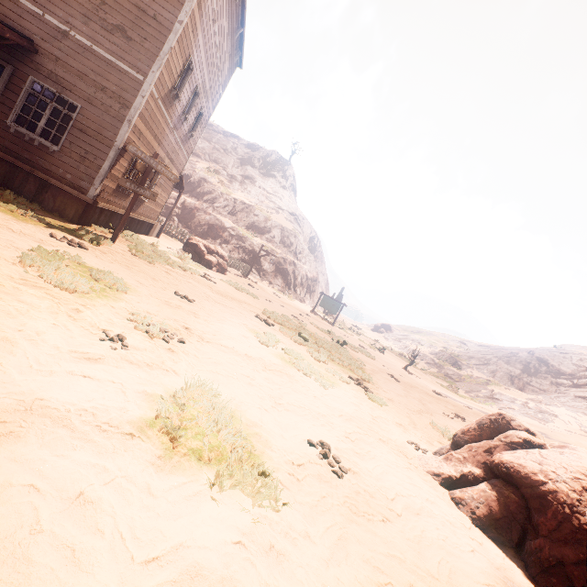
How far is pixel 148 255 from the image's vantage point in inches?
407

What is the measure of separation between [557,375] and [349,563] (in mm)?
38872

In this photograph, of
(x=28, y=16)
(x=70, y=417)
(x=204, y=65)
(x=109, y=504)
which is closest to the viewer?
(x=109, y=504)

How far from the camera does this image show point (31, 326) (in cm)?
329

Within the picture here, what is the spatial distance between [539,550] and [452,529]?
1.16 meters

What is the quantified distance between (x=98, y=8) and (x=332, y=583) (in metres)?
13.6

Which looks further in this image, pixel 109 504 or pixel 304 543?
pixel 304 543

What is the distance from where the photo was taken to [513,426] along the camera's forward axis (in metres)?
5.66

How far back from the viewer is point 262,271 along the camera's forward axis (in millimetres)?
27625

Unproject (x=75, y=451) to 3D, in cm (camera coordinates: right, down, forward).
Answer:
(-160, 116, 215)

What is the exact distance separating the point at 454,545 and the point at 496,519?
1.30m

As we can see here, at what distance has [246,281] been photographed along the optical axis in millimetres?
22062

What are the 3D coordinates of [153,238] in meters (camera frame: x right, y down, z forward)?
(-8.35, -3.31, 17.52)

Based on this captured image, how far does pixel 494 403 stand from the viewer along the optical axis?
2347cm

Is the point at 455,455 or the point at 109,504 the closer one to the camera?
the point at 109,504

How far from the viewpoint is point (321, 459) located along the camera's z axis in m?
3.76

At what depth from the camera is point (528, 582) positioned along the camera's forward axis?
3.56 metres

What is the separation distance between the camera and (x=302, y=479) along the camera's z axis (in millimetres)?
3182

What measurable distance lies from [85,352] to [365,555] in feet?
11.6

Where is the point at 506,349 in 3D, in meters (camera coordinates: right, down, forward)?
(27.22, 7.20, 37.47)

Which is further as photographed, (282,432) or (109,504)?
(282,432)

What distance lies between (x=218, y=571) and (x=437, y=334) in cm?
6455

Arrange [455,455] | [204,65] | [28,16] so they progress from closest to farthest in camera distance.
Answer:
[455,455] → [28,16] → [204,65]
